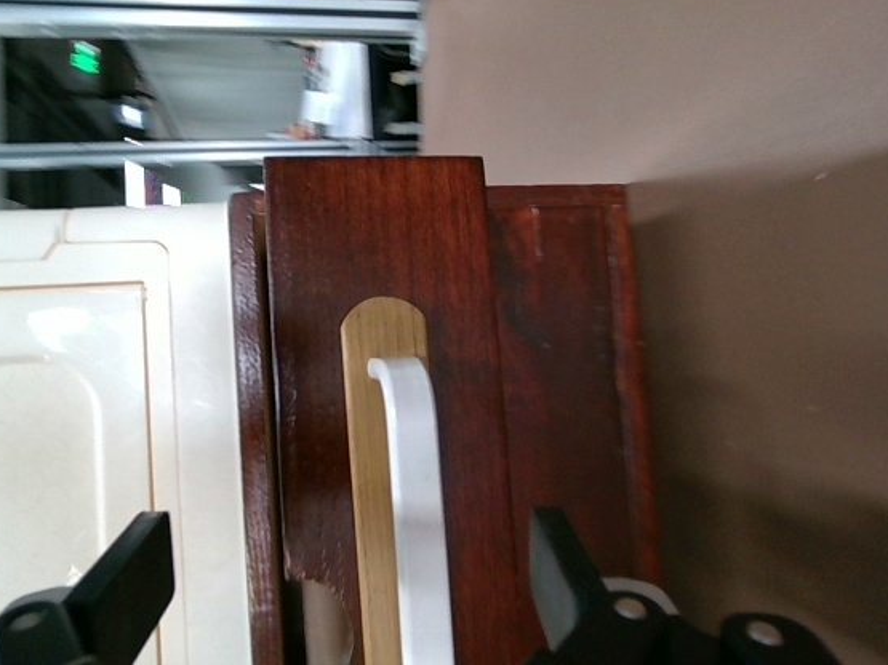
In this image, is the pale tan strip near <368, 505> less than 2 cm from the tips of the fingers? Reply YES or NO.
NO
